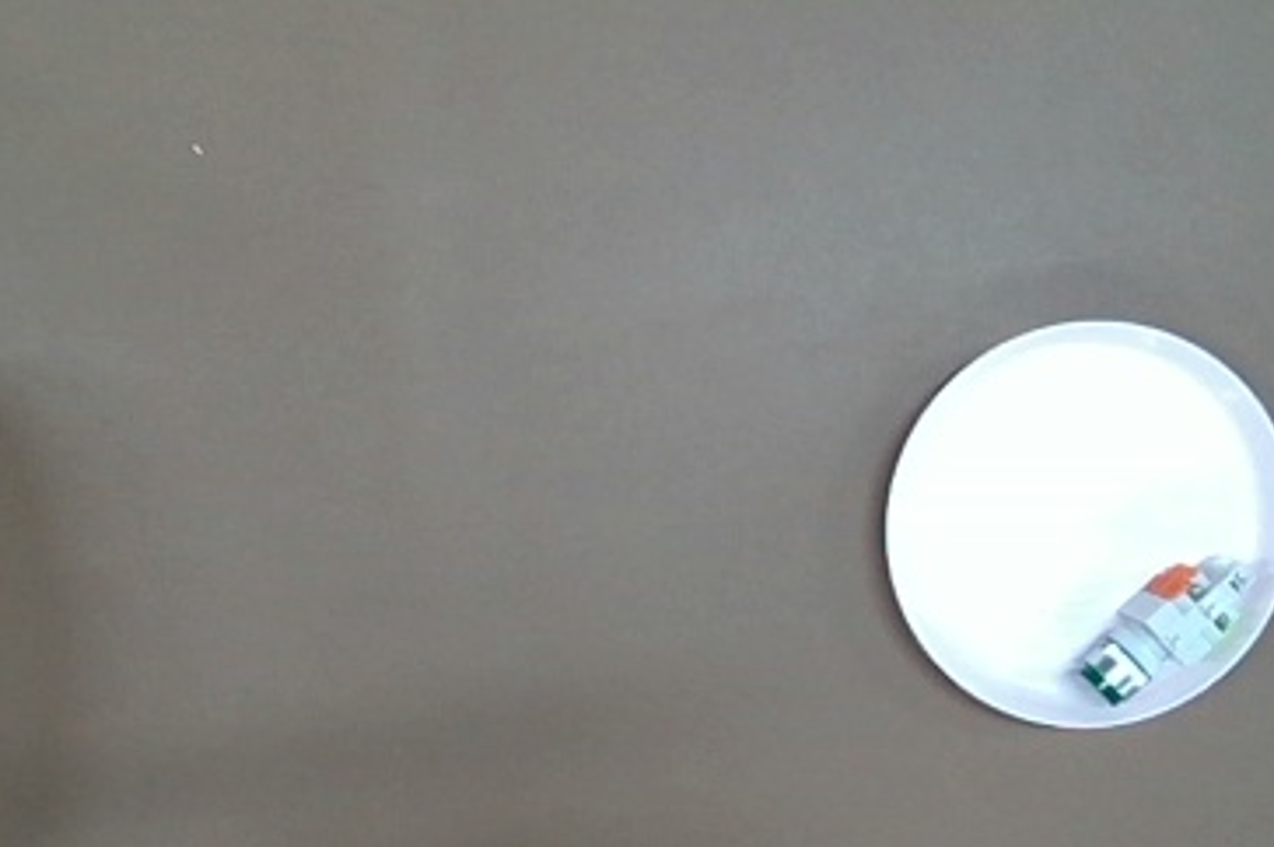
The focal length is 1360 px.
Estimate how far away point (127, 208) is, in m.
0.625
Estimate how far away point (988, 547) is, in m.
0.627
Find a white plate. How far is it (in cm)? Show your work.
Pixel: (1093, 453)
Edges: (1090, 323), (1090, 726)
Span in the image = 726 − 323 = 403 px
Real span ≈ 18.4 cm
Depth = focal length × real span ÷ span in the image = 1360 × 18.4 ÷ 403 = 62.1 cm
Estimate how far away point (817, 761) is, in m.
0.647
